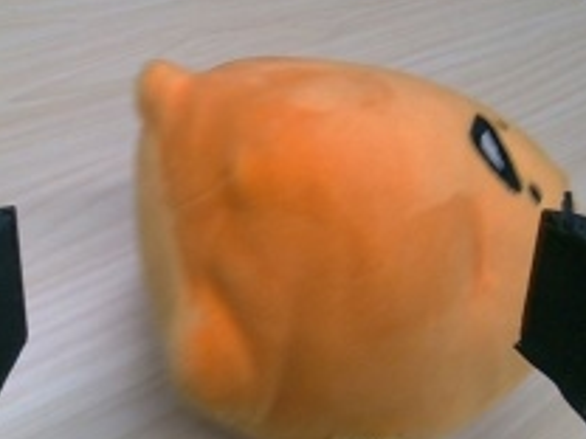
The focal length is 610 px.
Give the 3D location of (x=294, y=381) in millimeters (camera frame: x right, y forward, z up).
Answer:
(0, 148, -39)

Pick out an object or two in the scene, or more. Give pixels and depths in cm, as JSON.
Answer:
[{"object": "plush toy", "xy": [331, 251], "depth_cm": 14.6}]

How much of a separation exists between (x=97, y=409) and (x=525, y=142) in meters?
0.161

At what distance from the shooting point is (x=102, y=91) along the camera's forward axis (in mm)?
299

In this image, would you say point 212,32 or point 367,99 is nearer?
point 367,99

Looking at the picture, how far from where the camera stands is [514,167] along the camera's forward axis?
0.579 ft

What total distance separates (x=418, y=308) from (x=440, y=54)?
0.905 feet

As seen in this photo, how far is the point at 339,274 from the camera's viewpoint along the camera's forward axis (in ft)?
0.479

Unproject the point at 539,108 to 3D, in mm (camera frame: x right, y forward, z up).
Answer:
(143, 377, 66)

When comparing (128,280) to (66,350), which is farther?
(128,280)

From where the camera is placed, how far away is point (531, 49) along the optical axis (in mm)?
418

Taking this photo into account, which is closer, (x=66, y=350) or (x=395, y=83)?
(x=395, y=83)

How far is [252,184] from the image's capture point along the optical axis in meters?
0.151

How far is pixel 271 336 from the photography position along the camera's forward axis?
5.76 inches

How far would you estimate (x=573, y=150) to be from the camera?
0.357m

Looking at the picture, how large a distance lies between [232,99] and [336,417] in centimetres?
8.7

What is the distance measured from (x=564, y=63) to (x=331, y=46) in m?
0.160

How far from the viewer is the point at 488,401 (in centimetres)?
17.3
